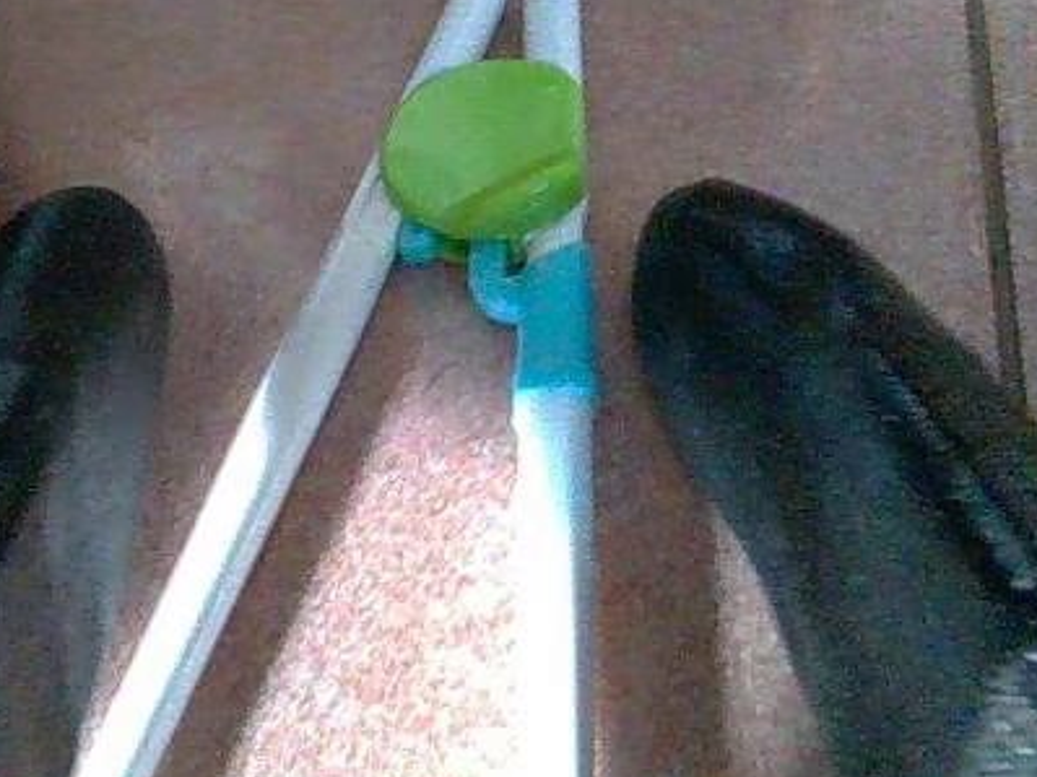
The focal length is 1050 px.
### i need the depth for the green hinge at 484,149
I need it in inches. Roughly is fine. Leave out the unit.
4

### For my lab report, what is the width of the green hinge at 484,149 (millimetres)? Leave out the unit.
21

